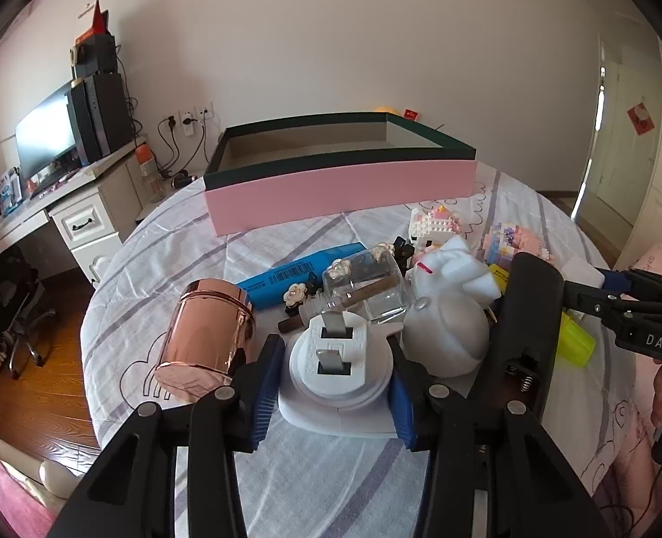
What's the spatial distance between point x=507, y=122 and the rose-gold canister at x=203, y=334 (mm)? Around 2134 millimetres
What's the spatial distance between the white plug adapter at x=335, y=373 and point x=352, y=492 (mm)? Around 57 millimetres
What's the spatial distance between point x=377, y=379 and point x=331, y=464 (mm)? Around 49 millimetres
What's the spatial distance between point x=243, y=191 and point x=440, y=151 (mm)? Around 193 millimetres
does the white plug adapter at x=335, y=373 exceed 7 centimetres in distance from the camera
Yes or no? Yes
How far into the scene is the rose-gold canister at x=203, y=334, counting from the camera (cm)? Around 9.6 centimetres
